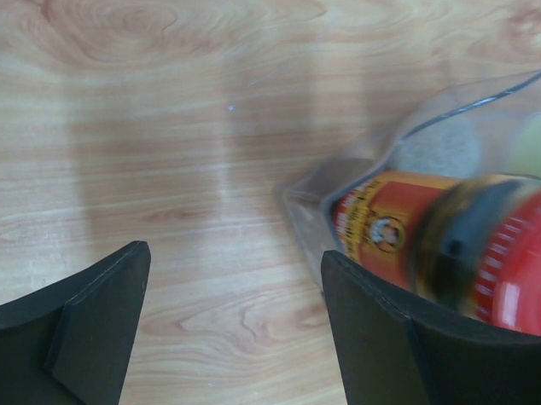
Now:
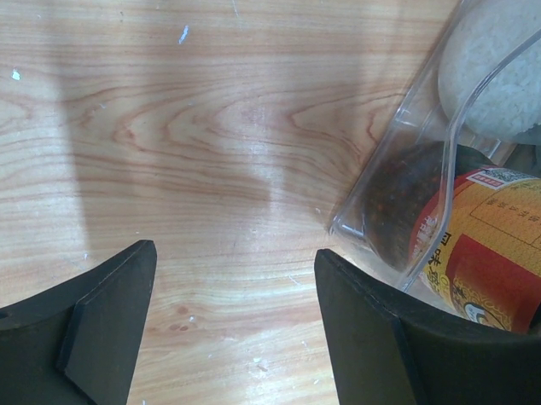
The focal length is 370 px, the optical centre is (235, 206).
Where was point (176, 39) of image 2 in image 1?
hidden
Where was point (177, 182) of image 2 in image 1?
hidden
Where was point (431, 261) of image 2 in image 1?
moved
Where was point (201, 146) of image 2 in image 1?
hidden
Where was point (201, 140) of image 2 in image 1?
hidden
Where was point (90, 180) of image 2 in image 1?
hidden
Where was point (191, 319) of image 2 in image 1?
out of view
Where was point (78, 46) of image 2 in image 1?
hidden
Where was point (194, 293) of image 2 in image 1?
out of view
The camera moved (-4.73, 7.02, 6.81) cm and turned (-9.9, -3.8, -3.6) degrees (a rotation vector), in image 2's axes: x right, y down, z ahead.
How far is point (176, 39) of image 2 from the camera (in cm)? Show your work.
Same point in image 1: hidden, so can't triangulate
Depth ≈ 14.3 cm
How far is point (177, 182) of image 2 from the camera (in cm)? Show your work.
Same point in image 1: hidden, so can't triangulate
Depth ≈ 16.5 cm
